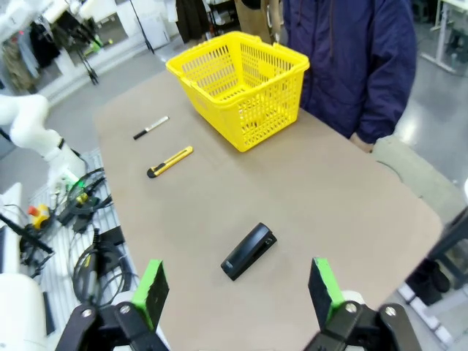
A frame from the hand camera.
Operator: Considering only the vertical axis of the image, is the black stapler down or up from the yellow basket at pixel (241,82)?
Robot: down
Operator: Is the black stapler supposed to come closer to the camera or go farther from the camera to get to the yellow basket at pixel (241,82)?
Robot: farther
